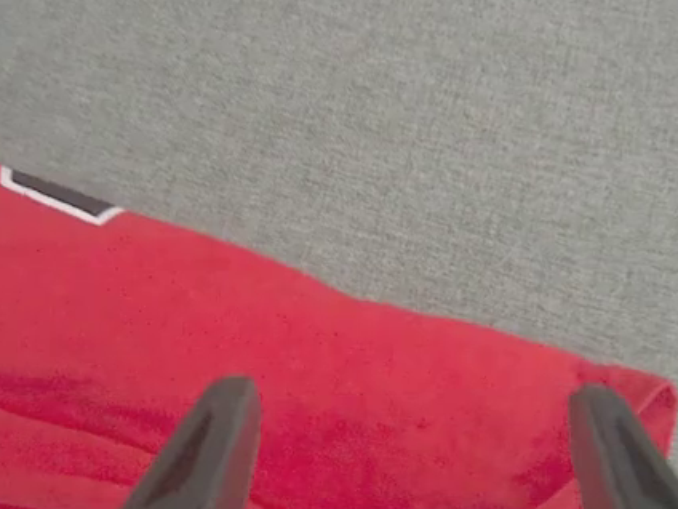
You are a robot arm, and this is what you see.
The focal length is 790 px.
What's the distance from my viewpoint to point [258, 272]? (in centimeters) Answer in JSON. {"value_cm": 19.9}
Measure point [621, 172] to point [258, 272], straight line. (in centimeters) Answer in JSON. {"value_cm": 10.0}
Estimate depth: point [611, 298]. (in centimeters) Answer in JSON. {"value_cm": 19.7}
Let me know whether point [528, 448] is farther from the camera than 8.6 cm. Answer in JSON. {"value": true}
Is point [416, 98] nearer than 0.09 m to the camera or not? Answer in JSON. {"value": false}
